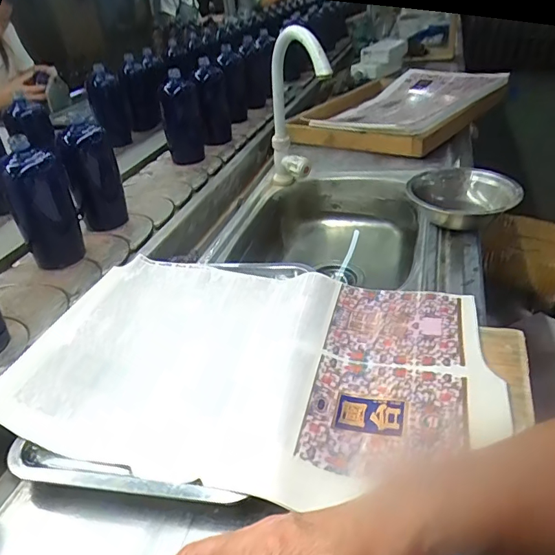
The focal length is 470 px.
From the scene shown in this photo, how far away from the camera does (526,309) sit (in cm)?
100.9

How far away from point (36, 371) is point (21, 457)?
0.104 m

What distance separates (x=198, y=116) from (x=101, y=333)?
67.1 cm

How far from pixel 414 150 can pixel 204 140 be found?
0.486m

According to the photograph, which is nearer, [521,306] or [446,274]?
[446,274]

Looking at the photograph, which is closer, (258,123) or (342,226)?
(342,226)

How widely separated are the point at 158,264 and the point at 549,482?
553 millimetres

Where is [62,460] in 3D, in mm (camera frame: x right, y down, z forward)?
(-201, 172, 443)

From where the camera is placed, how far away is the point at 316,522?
250 mm

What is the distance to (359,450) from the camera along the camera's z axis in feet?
1.372

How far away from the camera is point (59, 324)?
0.577 metres

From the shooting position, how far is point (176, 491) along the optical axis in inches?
15.18

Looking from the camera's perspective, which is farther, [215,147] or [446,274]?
[215,147]

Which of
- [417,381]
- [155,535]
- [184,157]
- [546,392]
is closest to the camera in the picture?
[155,535]

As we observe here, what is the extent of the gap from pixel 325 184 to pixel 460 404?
64.5 cm

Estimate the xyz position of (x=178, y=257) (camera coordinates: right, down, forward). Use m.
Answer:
(-0.162, -0.033, 0.771)

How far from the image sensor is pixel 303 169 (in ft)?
3.082

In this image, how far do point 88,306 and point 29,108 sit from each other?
23.00 inches

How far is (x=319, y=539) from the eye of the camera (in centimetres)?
23.8

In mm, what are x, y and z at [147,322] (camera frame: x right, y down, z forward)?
(-166, 57, 605)

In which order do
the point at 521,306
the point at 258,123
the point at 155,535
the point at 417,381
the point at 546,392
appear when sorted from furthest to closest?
the point at 258,123, the point at 521,306, the point at 546,392, the point at 417,381, the point at 155,535

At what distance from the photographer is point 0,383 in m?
0.495

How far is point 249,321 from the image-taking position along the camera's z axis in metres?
0.581
